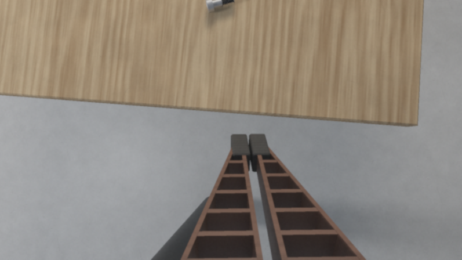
1. pointing line of jaws within 20 mm of the bolt
No
2. how far left-right is the spot at (x=367, y=7) relative to the hand
Right: 187 mm
3. How far to go forward till I'm level with the bolt?
Roughly 308 mm
4. To center the gripper's aim on the spot at (x=367, y=7), which vertical direction in the camera picture?
Up
